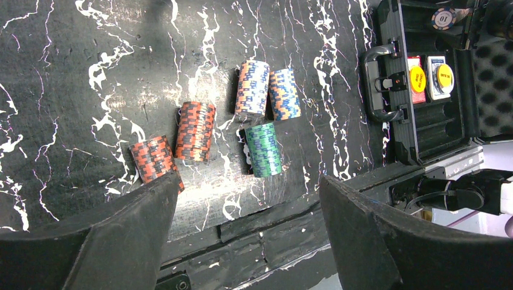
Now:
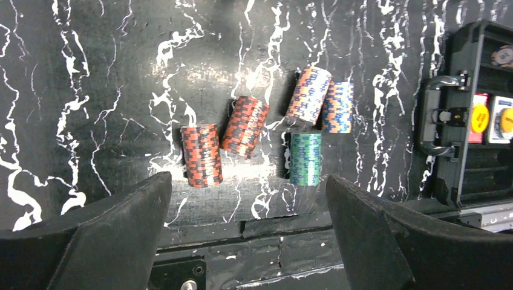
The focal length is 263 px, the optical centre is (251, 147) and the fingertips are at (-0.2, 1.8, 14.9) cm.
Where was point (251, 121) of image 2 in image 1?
[199, 125]
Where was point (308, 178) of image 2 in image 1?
[271, 168]
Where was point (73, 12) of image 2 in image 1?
out of view
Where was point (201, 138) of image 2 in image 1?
[150, 151]
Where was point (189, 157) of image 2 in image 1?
[144, 173]
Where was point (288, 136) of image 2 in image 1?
[242, 132]
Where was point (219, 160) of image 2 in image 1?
[176, 169]
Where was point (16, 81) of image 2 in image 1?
out of view
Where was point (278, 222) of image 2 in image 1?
[254, 219]
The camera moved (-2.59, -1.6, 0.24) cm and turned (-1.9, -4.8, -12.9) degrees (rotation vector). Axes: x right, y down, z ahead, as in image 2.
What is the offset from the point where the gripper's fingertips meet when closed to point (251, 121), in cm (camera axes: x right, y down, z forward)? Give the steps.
In image 1: (199, 125)
Lens distortion: small
Corrected for the turn = (199, 125) rotated by (1.9, 4.8, 12.9) degrees = (228, 108)
Shift in x = 228 - 251 = -23 px
Pixels from centre = 228 - 251 = -23 px
Depth = (focal length × move right - pixels from centre × move ahead) / shift = (263 × (-2.59) - (-23) × 0.24) / (-23) = (-681.17 - (-5.52)) / (-23) = -675.65 / (-23) = 29.4 cm
Right of the camera = (x - centre x) × depth / focal length = (251 - 251) × 29.4 / 263 = 0.0 cm
Down from the camera = (y - centre y) × depth / focal length = (121 - 147) × 29.4 / 263 = -2.9 cm
Offset = (right, down, depth) - fingertips = (0.0, -2.9, 29.4) - (-0.2, 1.8, 14.9) = (0.2, -4.7, 14.5) cm
Between the fingers? no
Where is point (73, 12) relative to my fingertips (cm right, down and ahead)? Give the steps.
In image 1: out of view, so can't triangulate
Estimated depth ≈ 25.1 cm
Right of the camera ≈ -17.3 cm
Down from the camera ≈ -13.1 cm
Offset = (right, down, depth) - fingertips = (-17.3, -13.1, 25.1) - (-0.2, 1.8, 14.9) = (-17.1, -14.9, 10.2) cm
Between the fingers? no
